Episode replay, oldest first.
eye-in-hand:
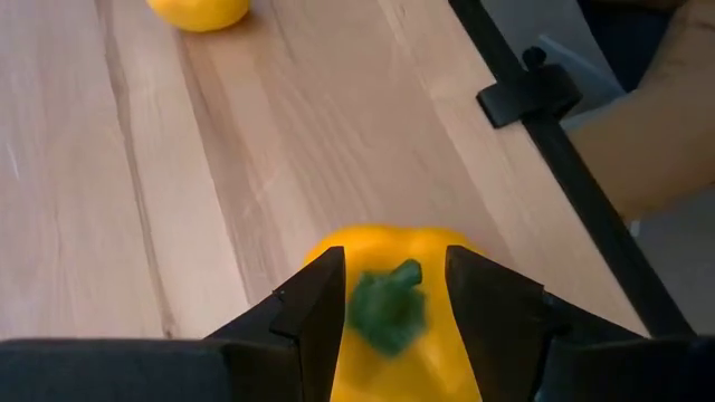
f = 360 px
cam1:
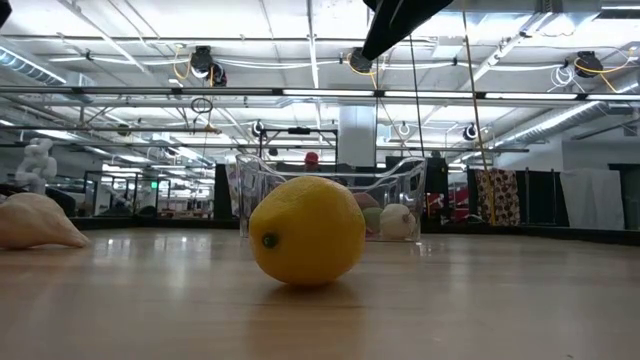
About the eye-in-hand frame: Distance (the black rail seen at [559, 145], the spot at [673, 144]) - 29.7 cm.
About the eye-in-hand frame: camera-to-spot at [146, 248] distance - 20.7 cm.
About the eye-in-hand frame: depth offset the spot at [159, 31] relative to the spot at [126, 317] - 5.8 cm.
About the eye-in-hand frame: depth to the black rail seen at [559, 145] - 21.2 cm.
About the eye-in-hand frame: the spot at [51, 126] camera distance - 23.5 cm.
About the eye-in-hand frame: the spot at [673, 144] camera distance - 39.8 cm.
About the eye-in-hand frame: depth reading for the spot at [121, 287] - 20.1 cm.
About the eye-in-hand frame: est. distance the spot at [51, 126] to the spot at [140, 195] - 8.6 cm.
